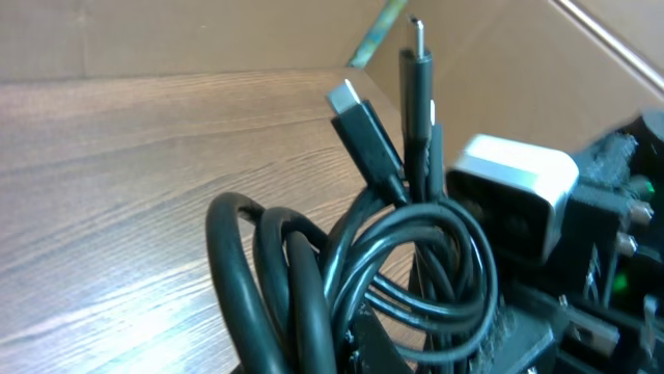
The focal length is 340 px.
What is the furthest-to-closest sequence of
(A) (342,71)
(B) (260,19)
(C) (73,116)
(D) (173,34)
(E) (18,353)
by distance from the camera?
(A) (342,71)
(B) (260,19)
(D) (173,34)
(C) (73,116)
(E) (18,353)

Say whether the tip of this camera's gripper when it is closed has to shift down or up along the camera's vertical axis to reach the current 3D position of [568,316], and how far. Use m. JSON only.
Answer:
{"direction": "down", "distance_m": 0.019}

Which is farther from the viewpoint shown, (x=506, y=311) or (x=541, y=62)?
(x=541, y=62)

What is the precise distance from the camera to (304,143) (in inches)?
28.72

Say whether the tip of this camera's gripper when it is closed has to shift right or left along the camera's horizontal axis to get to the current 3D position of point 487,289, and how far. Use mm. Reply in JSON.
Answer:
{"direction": "right", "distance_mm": 61}

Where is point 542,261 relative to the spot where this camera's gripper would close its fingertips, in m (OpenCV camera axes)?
(0.085, -0.004, 0.039)

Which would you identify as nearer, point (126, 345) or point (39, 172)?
point (126, 345)

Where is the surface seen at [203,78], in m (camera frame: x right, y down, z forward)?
(-0.270, -0.227, 0.701)

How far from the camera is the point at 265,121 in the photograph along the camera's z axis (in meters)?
0.71

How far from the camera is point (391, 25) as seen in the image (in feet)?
3.12

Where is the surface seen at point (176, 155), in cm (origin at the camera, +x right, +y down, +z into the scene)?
(-26.3, -5.4, 56.6)

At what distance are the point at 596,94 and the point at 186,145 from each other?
79.1 centimetres

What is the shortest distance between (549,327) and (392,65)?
0.94 m

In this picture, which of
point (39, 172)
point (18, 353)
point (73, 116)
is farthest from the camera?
point (73, 116)

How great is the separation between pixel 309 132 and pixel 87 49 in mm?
420

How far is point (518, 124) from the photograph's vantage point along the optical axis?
2.560 feet

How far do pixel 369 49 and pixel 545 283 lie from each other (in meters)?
0.97

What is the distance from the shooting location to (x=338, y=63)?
97.9cm

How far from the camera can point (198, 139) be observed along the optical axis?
605mm

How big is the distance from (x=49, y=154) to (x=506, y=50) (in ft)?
2.90

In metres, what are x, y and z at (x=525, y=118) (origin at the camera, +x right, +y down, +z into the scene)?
(0.439, -0.156, 0.766)

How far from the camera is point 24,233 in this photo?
1.329 feet

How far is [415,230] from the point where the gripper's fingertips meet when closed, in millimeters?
39

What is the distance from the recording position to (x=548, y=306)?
0.14 m

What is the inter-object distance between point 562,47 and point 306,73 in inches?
22.81

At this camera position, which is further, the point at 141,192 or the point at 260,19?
the point at 260,19

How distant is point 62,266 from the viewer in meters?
0.40
